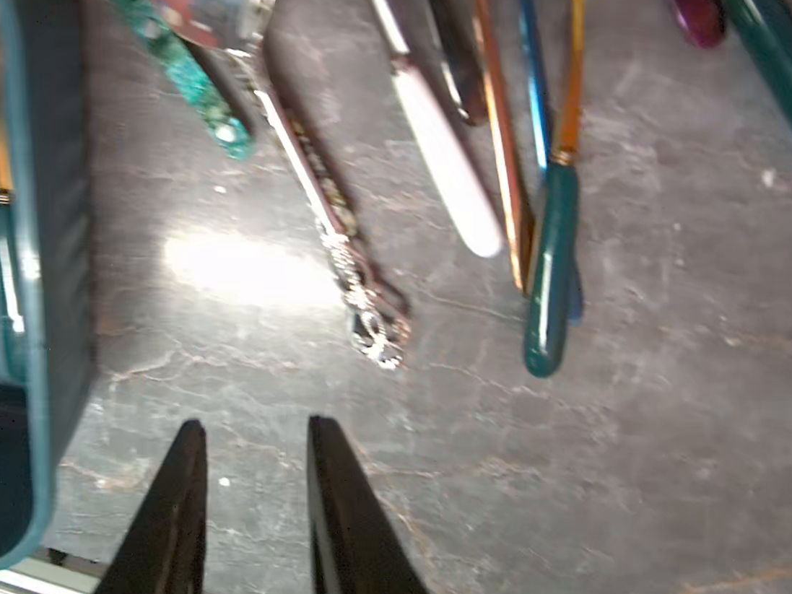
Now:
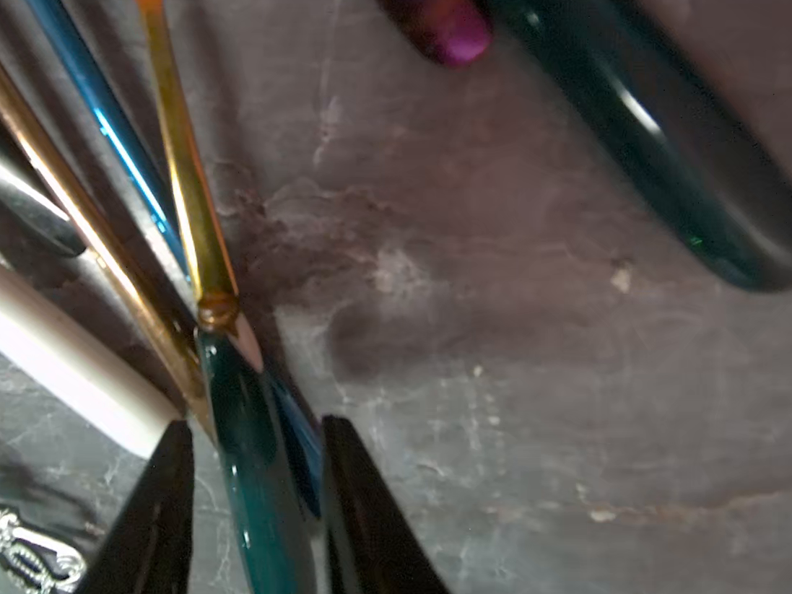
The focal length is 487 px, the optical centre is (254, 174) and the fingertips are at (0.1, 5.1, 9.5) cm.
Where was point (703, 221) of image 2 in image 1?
out of view
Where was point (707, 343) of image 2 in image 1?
out of view
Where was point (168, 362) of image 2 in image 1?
[507, 198]
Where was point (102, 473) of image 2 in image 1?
[426, 276]
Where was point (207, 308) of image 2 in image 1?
[562, 151]
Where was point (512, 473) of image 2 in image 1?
[683, 302]
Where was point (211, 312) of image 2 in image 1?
[564, 153]
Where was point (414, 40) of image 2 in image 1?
[687, 34]
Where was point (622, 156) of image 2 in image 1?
[782, 100]
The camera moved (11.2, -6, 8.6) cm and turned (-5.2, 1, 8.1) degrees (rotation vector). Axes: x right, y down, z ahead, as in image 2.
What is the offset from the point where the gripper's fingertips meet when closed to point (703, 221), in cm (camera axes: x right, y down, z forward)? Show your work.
Match in image 1: out of view, so can't triangulate
Depth ≈ 7.6 cm
Right of the camera = (x - centre x) × depth / focal length = (703 - 254) × 7.6 / 487 = 7.0 cm
Down from the camera = (y - centre y) × depth / focal length = (221 - 174) × 7.6 / 487 = 0.7 cm
From the fingertips = (right, down, depth) - fingertips = (7.0, 0.7, 7.6) - (0.1, 5.1, 9.5) = (6.9, -4.4, -1.9) cm
Between the fingers? no
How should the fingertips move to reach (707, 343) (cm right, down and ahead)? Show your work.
Match in image 1: out of view, so can't triangulate
Depth ≈ 9.8 cm
Right of the camera ≈ 9.1 cm
Down from the camera ≈ 3.2 cm
From the fingertips = (right, down, depth) - fingertips = (9.1, 3.2, 9.8) - (0.1, 5.1, 9.5) = (9.0, -1.9, 0.3) cm
Between the fingers? no
